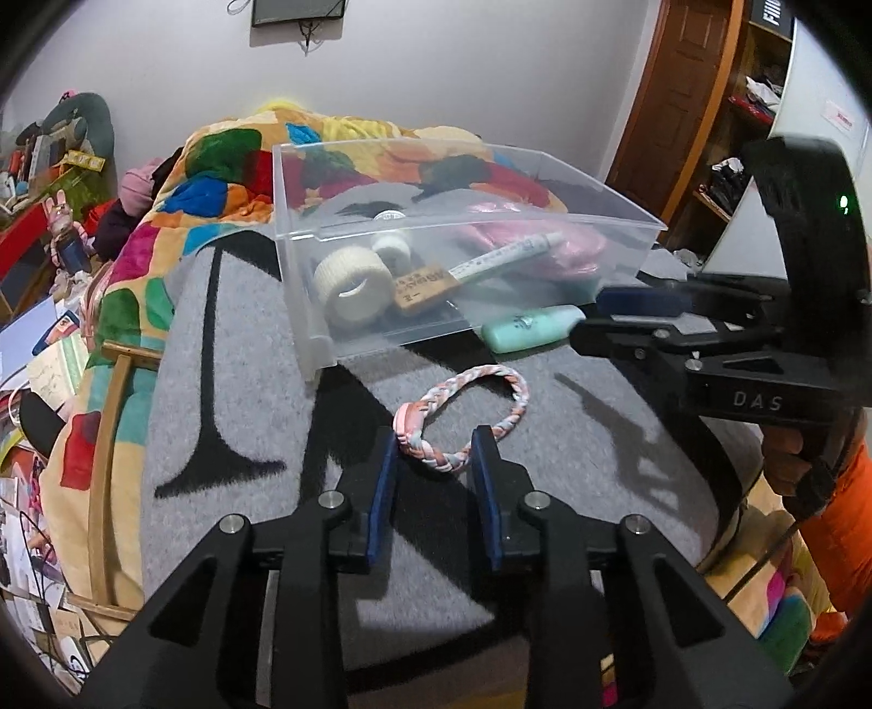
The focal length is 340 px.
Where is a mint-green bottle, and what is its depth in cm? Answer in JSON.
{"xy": [532, 326], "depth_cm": 17.6}
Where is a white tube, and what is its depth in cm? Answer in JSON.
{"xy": [506, 252], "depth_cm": 15.2}
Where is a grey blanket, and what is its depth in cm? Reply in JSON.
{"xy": [229, 338], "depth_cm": 16.1}
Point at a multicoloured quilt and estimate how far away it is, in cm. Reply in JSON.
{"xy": [229, 157], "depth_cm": 46.2}
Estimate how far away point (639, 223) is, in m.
0.181
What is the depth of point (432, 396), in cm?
14.7
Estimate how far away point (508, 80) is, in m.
1.361
